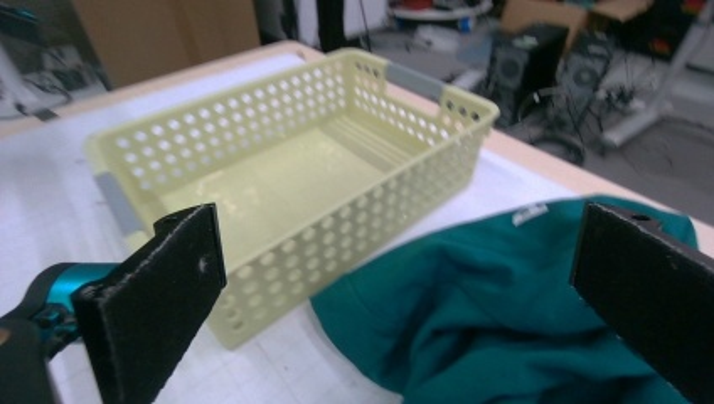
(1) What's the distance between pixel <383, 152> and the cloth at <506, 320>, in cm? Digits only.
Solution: 26.7
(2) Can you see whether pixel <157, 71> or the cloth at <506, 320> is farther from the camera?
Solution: pixel <157, 71>
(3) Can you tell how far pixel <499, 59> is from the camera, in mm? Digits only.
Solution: 1516
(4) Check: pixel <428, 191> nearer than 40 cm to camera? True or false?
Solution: True
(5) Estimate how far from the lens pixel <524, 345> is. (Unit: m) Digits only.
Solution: 0.164
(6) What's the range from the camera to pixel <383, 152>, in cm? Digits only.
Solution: 41.2
